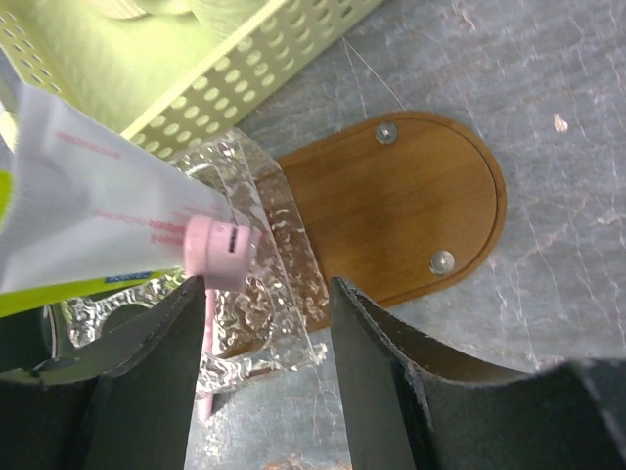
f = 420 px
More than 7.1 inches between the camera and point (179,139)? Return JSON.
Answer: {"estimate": true}
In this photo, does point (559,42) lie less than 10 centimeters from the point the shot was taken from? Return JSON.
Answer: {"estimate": false}
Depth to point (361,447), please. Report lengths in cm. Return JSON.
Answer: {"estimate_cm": 9.9}
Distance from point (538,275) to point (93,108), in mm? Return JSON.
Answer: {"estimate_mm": 314}
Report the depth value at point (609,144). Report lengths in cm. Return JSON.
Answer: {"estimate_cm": 24.4}
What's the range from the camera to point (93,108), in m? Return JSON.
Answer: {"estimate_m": 0.298}
